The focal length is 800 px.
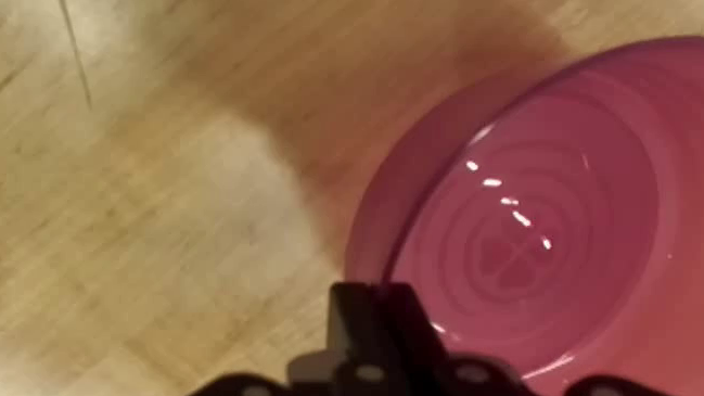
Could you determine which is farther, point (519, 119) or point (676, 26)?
point (676, 26)

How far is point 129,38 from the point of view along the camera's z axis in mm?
198

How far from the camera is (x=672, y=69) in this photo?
0.629 ft

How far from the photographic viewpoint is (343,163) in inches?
8.64

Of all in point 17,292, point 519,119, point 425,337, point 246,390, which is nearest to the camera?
point 246,390

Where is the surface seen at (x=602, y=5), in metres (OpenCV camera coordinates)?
(0.062, -0.048, 0.215)

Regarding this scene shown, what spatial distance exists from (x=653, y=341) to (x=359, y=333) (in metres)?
0.108

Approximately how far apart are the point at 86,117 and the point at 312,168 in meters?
0.062

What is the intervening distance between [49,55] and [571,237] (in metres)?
0.140

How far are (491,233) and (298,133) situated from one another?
5.6cm

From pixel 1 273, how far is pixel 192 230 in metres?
0.057

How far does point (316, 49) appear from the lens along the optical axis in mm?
206

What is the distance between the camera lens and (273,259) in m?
0.227

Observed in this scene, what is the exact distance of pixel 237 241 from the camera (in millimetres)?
223

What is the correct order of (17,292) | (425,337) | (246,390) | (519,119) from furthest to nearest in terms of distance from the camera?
(17,292), (519,119), (425,337), (246,390)

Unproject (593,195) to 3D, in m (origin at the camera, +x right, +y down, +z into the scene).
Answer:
(0.059, 0.000, 0.210)

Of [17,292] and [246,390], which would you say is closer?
[246,390]

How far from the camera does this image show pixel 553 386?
0.745ft

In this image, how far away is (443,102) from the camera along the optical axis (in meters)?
0.208

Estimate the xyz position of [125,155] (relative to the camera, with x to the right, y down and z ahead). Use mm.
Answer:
(-61, -12, 208)

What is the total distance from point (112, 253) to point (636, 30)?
0.150m

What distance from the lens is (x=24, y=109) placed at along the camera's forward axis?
19.9cm

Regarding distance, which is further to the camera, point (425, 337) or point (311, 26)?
point (311, 26)
